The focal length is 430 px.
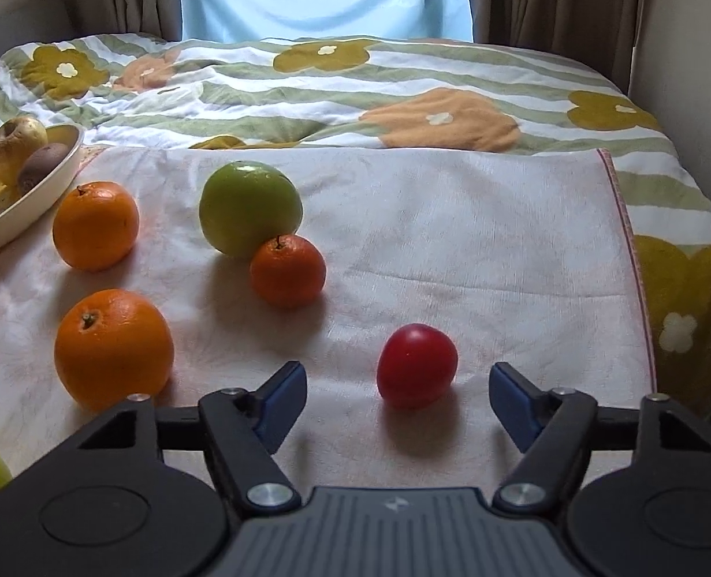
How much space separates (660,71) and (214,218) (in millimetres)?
1207

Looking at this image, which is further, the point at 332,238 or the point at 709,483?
the point at 332,238

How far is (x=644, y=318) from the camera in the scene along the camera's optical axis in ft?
0.57

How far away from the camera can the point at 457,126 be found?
0.70 m

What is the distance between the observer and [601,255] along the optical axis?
0.21m

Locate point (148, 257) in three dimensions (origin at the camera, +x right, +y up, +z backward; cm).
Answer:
(-12.9, 1.8, -24.5)

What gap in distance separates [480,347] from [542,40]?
1349mm

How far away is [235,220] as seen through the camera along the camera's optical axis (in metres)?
0.21

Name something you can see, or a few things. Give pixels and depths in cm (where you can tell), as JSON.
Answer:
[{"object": "brown fruit", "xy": [46, 162], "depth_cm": 29.1}, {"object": "bed", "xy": [332, 81], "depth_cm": 87.9}, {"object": "small orange", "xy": [287, 272], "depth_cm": 19.6}, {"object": "yellowish apple", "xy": [15, 148]}, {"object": "small red fruit", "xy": [417, 367], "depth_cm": 15.7}, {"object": "pale cloth", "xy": [447, 237], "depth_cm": 23.5}]

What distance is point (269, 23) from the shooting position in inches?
54.24

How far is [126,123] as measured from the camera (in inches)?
34.76

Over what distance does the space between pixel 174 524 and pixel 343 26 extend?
1617 millimetres

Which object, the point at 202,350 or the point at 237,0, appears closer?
the point at 202,350

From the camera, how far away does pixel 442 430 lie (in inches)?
6.28

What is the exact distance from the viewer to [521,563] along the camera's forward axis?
0.142 feet

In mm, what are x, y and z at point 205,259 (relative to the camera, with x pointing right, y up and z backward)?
(-87, 16, -238)

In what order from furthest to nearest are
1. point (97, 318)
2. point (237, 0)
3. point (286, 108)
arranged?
point (237, 0), point (286, 108), point (97, 318)

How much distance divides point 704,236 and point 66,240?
2.155 feet
